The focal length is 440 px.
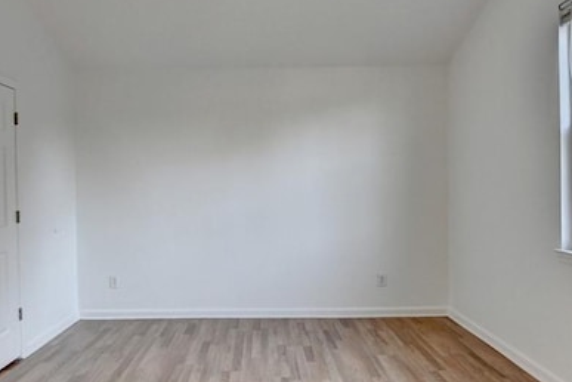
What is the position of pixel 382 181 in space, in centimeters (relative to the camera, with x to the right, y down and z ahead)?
(90, -10, 436)

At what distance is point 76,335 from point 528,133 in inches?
152

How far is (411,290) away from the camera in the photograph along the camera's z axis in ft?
14.5

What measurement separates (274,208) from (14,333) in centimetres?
242

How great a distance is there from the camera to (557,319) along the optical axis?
2.89 m

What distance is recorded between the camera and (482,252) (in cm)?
384

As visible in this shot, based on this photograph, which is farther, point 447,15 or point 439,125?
point 439,125

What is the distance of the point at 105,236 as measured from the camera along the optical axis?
4166 mm

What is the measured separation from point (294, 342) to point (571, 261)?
1.97m

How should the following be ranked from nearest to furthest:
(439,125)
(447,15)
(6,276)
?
(6,276), (447,15), (439,125)

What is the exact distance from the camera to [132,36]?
3677mm

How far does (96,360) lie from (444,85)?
154 inches

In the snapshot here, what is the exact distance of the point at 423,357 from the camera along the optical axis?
336 cm

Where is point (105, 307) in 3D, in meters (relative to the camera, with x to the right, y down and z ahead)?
(-1.78, 1.14, 4.17)

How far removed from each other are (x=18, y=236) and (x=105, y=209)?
1.05 meters

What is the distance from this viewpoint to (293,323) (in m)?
4.14

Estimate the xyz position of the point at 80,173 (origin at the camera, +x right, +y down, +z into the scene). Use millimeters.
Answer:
(-2037, -167, 4125)

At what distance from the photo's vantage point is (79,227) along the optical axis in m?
4.14

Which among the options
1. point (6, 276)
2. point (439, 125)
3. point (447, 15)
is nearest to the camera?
point (6, 276)

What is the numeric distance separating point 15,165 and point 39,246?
2.40 feet

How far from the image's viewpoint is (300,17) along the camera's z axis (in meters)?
3.63

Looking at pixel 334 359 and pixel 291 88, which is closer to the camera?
pixel 334 359
